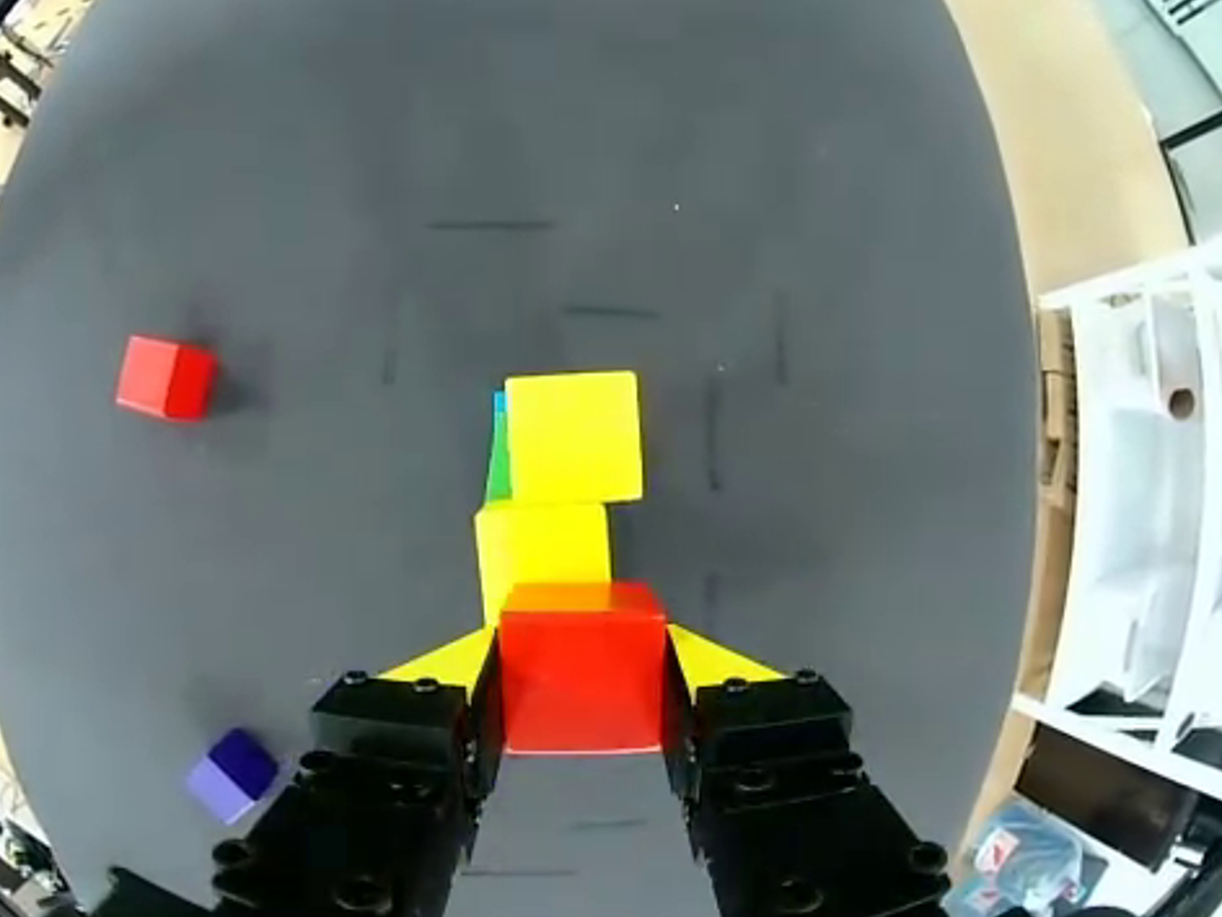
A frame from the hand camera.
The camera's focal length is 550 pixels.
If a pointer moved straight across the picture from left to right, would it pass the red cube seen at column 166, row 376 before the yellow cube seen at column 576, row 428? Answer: yes
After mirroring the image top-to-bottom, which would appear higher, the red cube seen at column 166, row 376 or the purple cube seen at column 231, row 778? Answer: the purple cube
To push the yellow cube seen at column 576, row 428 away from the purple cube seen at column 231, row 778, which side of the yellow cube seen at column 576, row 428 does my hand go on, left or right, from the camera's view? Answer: left
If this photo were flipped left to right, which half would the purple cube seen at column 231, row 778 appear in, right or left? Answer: right
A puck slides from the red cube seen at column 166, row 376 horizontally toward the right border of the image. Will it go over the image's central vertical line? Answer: yes
